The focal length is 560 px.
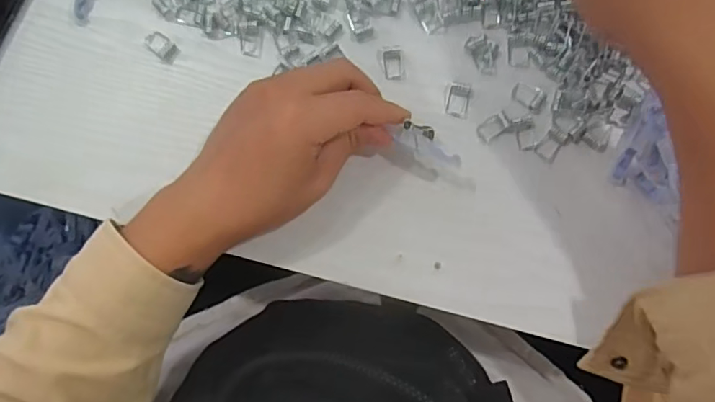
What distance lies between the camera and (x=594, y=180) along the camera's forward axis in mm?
385

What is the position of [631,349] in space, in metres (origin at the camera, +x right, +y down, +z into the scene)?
(0.179, 0.097, 0.368)

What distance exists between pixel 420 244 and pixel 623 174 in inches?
5.71

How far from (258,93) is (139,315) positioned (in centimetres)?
15.3

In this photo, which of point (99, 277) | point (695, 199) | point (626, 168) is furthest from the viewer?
point (626, 168)

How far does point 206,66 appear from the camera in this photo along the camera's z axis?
1.329 feet

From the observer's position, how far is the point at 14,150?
402 millimetres

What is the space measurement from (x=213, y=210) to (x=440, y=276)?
15.7cm

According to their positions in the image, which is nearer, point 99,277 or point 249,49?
point 99,277

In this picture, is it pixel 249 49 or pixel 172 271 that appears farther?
pixel 249 49

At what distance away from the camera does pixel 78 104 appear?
0.408 meters

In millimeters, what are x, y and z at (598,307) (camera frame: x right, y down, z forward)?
(159, 70, 373)

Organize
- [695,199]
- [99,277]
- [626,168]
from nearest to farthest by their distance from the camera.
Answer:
[695,199]
[99,277]
[626,168]

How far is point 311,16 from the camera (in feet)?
1.317

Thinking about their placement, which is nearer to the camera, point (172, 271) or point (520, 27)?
point (172, 271)

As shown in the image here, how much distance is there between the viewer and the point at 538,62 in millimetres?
395

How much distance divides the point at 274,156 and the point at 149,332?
0.466 ft

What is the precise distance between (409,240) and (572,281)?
0.366 feet

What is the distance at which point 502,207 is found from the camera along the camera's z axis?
387 millimetres

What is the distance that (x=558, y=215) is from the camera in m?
0.384

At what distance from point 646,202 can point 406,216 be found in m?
0.161

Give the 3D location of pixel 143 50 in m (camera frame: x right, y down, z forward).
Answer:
(-0.154, -0.108, 0.407)

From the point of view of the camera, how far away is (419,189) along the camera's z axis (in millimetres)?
390
